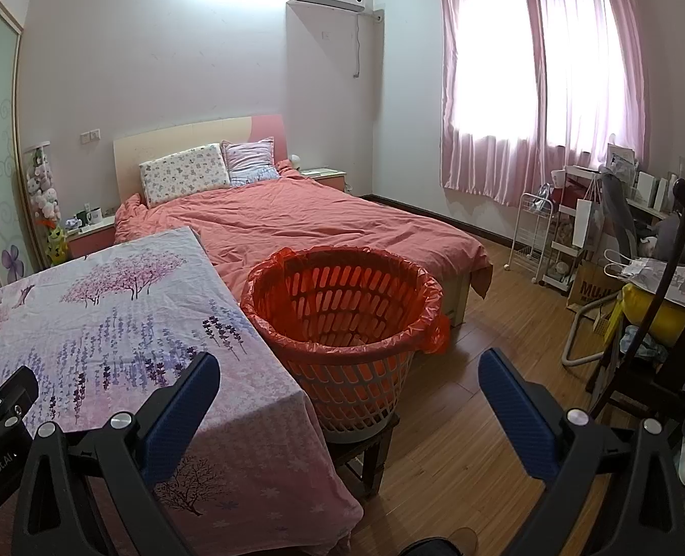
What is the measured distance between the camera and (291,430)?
0.261 meters

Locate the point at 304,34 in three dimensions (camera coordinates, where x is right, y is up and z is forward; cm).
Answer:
(-37.5, 226.6, 225.9)

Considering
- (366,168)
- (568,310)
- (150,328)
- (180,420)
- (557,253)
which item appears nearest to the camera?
(180,420)

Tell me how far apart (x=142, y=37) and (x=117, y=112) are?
64.4cm

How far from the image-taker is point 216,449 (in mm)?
225

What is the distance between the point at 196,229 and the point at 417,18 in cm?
277.2

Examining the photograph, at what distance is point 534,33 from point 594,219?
140.6cm

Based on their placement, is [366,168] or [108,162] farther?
[366,168]

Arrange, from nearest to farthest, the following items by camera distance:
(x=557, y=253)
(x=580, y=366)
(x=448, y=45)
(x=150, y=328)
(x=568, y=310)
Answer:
1. (x=150, y=328)
2. (x=580, y=366)
3. (x=568, y=310)
4. (x=557, y=253)
5. (x=448, y=45)

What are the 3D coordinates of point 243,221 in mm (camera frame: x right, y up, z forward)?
(-503, 285, 1513)

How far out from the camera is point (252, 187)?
2.117 meters

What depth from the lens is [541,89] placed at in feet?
5.134

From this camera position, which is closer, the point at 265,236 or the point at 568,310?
the point at 265,236

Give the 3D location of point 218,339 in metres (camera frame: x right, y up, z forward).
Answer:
(-0.135, -0.068, 0.320)

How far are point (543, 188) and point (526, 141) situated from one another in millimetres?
417

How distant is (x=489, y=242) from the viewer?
2.437 m

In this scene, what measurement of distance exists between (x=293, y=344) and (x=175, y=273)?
26.2cm

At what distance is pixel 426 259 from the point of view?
1.098 m

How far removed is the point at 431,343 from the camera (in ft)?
1.230

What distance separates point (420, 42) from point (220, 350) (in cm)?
314.7

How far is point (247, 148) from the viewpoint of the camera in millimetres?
2299

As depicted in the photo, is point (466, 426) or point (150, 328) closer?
point (150, 328)

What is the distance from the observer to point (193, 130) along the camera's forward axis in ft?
6.720
